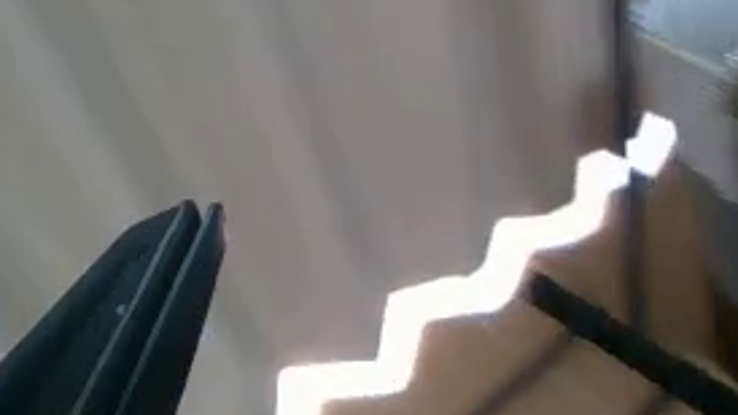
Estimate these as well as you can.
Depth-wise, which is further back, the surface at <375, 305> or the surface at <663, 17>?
The surface at <375, 305>.

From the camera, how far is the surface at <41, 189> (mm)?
Around 763 mm.

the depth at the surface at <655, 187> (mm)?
Around 1202 mm.

